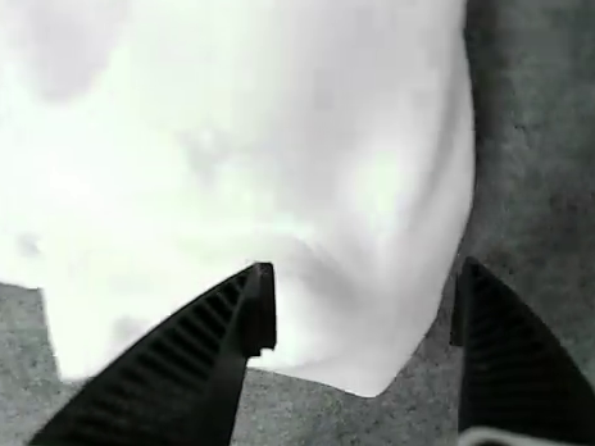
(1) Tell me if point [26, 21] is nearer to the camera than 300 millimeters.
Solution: yes
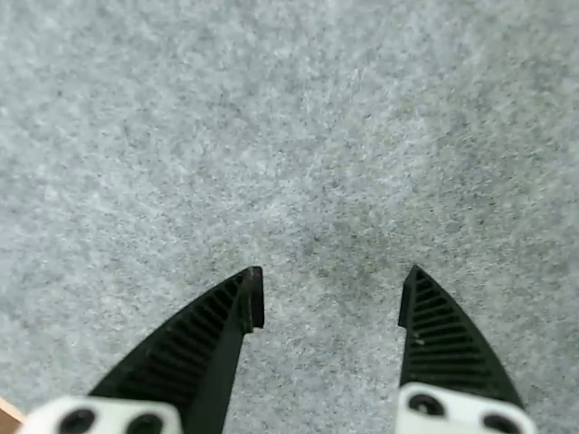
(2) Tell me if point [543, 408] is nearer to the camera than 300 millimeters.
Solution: yes
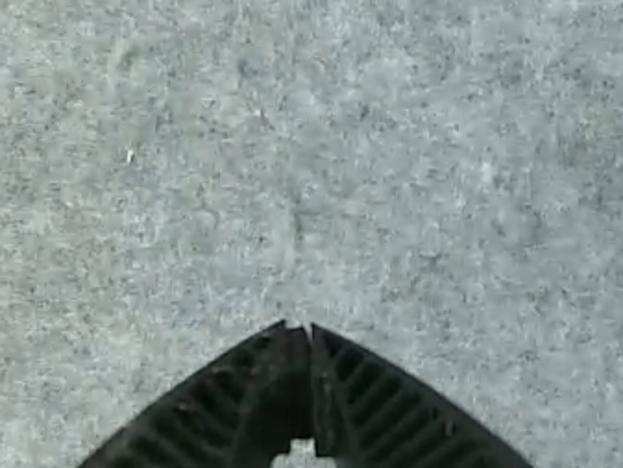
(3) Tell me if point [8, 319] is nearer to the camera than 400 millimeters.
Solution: yes
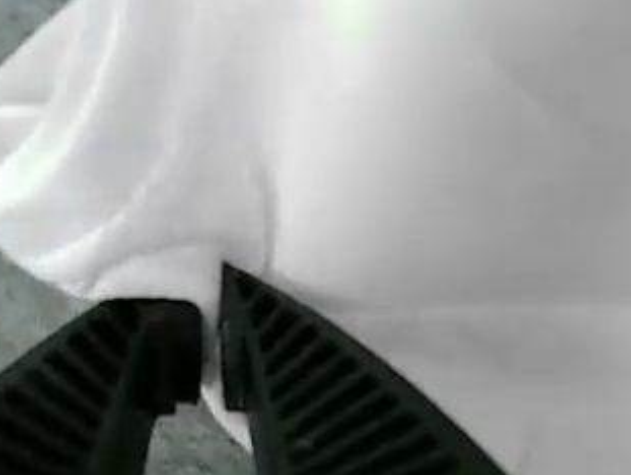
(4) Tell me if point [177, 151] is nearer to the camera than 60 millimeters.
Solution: no
